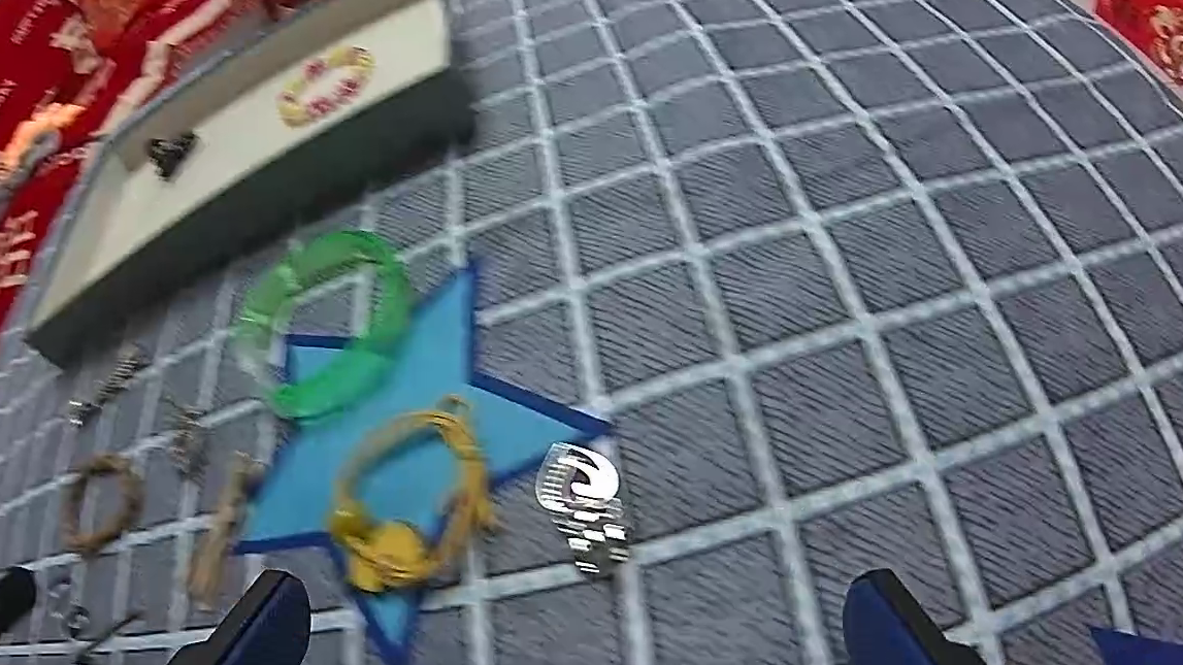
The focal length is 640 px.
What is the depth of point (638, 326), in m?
0.181
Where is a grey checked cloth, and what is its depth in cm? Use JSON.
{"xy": [897, 276], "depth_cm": 16.4}
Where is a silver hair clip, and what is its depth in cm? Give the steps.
Location: (577, 486)
Opposite edges: (555, 524), (619, 486)
Size in the image = √((619 − 555)² + (524 − 486)²) = 74 px
Physical size ≈ 1.9 cm
Distance from the camera = focal length × physical size / size in the image = 640 × 1.9 / 74 = 16.4 cm
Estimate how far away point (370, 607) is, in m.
0.162
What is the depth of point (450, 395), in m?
0.189
